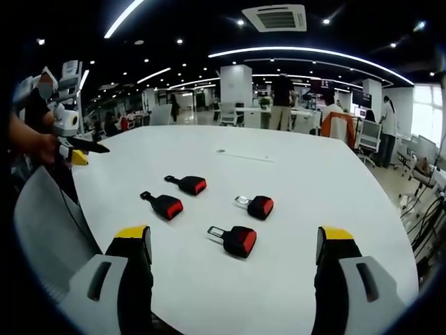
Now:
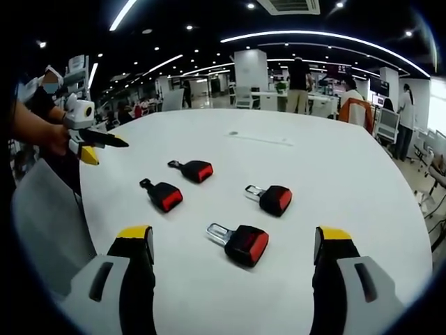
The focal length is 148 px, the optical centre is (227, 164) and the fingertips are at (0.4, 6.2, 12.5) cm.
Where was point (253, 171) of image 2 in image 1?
[240, 185]
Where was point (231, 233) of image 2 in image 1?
[227, 233]
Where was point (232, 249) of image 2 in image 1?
[229, 243]
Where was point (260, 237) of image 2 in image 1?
[250, 234]
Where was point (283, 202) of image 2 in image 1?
[266, 209]
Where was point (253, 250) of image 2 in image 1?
[245, 243]
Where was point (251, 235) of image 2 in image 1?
[243, 232]
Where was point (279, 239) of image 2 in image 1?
[265, 237]
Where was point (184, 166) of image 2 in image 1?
[180, 181]
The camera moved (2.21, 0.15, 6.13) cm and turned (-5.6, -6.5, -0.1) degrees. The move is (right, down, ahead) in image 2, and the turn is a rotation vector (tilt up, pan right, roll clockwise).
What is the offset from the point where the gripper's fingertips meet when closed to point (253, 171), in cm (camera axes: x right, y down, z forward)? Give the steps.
Match in image 1: (240, 185)
Lens distortion: small
Corrected for the turn = (240, 185) rotated by (5.6, 6.5, 0.1) degrees = (257, 171)
Shift in x = 257 - 253 = 4 px, too small to triangulate
Depth by eye ≈ 35.8 cm
Right of the camera = (x - centre x) * depth / focal length = (253 - 227) * 35.8 / 148 = 6.3 cm
Down from the camera = (y - centre y) * depth / focal length = (171 - 164) * 35.8 / 148 = 1.7 cm
From the fingertips = (right, down, depth) - fingertips = (6.3, 1.7, 35.8) - (0.4, 6.2, 12.5) = (5.9, -4.5, 23.3) cm
Between the fingers? no
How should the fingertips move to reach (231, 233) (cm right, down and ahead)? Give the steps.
Match in image 1: (227, 233)
Lens distortion: too large to triangulate
Depth by eye ≈ 19.9 cm
Right of the camera ≈ 0.4 cm
Down from the camera ≈ 10.1 cm
From the fingertips = (right, down, depth) - fingertips = (0.4, 10.1, 19.9) - (0.4, 6.2, 12.5) = (0.0, 3.9, 7.4) cm
Between the fingers? no
